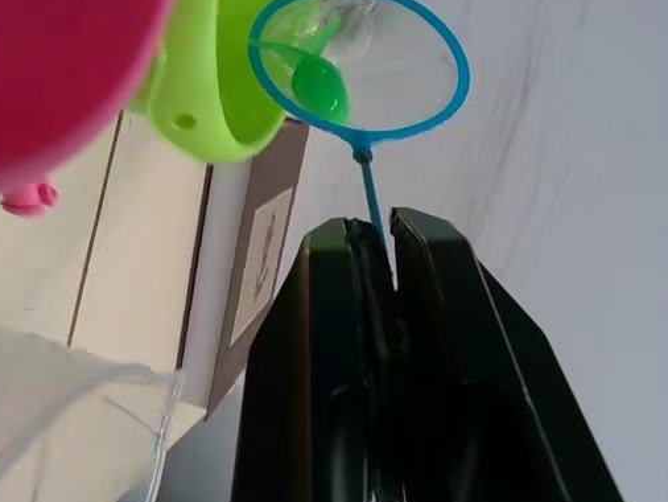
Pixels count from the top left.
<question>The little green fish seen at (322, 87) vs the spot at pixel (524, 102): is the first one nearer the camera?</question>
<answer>yes</answer>
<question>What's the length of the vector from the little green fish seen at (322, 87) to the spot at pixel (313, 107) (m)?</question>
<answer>approximately 0.008 m</answer>
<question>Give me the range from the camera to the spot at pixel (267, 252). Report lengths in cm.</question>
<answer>approximately 51.3 cm</answer>
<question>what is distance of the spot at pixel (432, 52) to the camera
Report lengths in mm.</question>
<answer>approximately 179 mm</answer>
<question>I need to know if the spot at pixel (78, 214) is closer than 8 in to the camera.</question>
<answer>no</answer>
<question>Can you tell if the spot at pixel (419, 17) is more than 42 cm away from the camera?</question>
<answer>no</answer>
